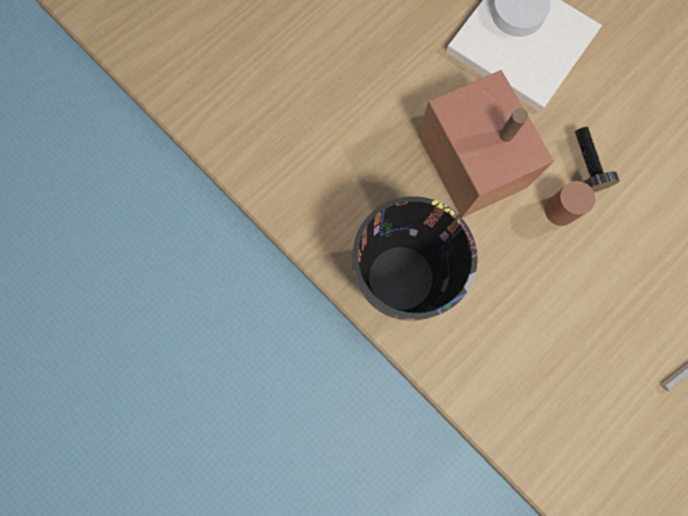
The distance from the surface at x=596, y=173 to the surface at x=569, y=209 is 4.1 centimetres.
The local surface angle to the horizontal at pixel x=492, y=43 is 0 deg.
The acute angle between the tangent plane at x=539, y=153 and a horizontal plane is 0 deg.
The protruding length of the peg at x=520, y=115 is 2.7 centimetres.
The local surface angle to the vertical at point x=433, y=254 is 12 deg.
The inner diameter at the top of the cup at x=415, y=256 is 6.2 centimetres.
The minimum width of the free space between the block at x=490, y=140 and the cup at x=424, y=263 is 2.8 centimetres.
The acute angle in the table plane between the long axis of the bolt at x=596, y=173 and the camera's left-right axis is 77 deg.
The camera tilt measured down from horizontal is 79 deg.
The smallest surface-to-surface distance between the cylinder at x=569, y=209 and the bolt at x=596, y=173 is 0.5 centimetres.
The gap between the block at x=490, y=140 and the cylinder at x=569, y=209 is 1.6 centimetres.
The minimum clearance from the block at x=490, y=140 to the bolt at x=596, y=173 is 3.3 centimetres.
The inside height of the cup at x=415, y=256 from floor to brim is 7.4 centimetres.
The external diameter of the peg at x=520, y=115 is 0.9 centimetres.
